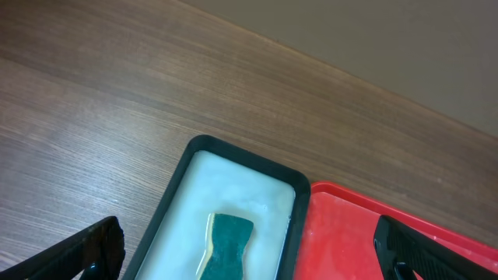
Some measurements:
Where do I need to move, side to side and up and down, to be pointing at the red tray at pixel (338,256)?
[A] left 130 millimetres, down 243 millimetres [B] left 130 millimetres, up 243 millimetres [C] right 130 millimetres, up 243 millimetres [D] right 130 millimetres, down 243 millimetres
[D]
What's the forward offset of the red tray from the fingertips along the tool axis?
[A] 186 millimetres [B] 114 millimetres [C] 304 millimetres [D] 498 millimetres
[A]
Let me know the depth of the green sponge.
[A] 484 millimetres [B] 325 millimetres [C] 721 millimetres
[B]
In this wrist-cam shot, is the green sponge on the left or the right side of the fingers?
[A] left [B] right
[A]
